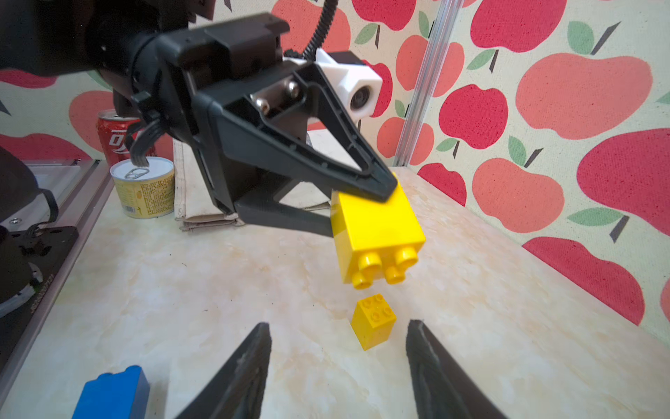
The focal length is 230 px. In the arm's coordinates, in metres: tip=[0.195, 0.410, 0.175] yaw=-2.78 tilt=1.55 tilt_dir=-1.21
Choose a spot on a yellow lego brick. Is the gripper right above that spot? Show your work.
Yellow lego brick: pixel (373, 320)
Where the gripper would land: below the picture
Offset right in the picture ≈ 0.058 m
Offset up in the picture ≈ 0.101 m
Picture right, in the arm's axes = (cos(yaw), sin(yaw)) = (cos(-2.78), sin(-2.78)) = (-0.935, -0.354)
Picture up, in the arm's axes = (-sin(yaw), cos(yaw)) = (0.354, -0.935)
Move = offset right * picture right + offset up * picture up = 0.058 * (-0.935, -0.354) + 0.101 * (0.354, -0.935) = (-0.018, -0.115) m
New position = tip + move = (0.195, 0.410) + (-0.018, -0.115) = (0.177, 0.295) m
Distance to move = sqrt((-0.018)^2 + (-0.115)^2) = 0.116 m
Lined up (within 0.02 m)? 0.116 >= 0.02, so no
